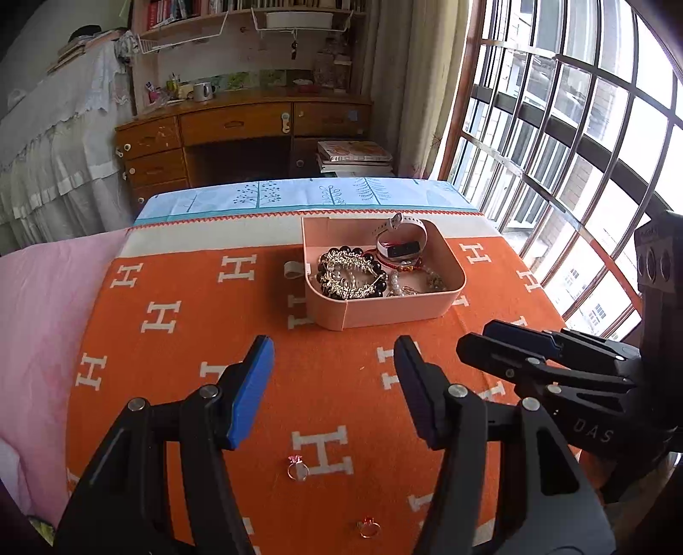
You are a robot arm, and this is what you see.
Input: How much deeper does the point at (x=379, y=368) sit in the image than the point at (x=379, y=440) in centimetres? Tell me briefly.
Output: About 5.0 cm.
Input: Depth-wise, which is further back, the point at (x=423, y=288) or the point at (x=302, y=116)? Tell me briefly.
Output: The point at (x=302, y=116), I'd say.
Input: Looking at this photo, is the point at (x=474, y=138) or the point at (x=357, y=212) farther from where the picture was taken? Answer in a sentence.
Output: The point at (x=474, y=138) lies farther out.
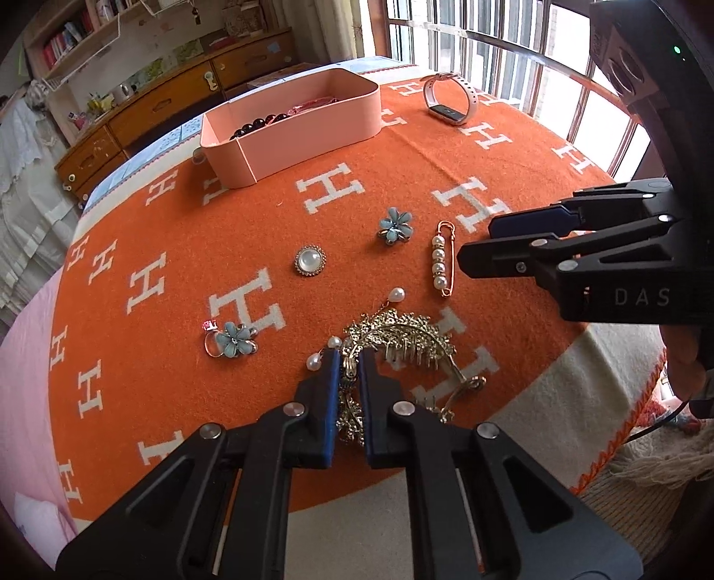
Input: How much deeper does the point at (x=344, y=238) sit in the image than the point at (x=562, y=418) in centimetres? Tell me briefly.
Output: About 7.8 cm.
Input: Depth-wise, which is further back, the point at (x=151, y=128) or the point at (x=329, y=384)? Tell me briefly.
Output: The point at (x=151, y=128), I'd say.
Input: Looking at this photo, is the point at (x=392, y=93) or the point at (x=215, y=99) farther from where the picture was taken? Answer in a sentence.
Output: The point at (x=215, y=99) lies farther out.
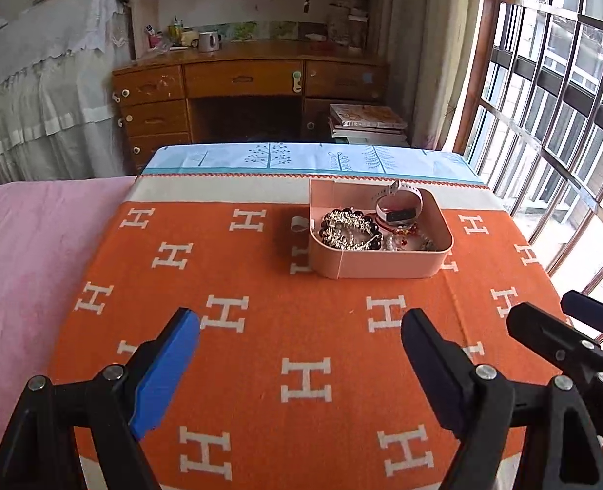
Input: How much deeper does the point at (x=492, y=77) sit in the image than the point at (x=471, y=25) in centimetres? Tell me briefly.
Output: About 23.6 cm.
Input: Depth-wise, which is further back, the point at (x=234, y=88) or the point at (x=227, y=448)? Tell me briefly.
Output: The point at (x=234, y=88), I'd say.
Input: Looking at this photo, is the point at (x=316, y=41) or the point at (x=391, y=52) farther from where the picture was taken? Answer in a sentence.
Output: The point at (x=316, y=41) lies farther out.
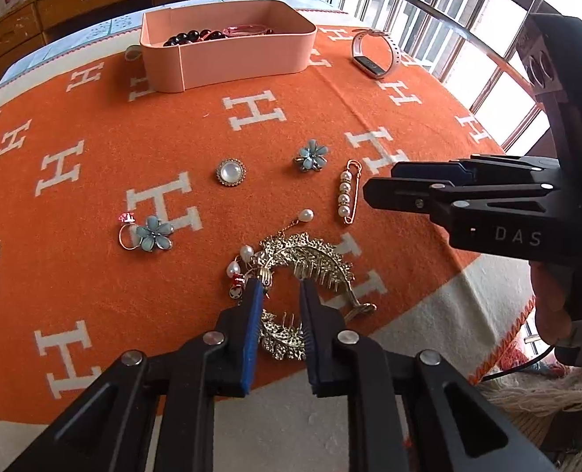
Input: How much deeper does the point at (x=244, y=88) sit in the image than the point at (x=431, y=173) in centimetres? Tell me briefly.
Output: About 5.4 cm.
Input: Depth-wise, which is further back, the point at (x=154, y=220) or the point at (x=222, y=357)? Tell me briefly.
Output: The point at (x=154, y=220), I'd say.
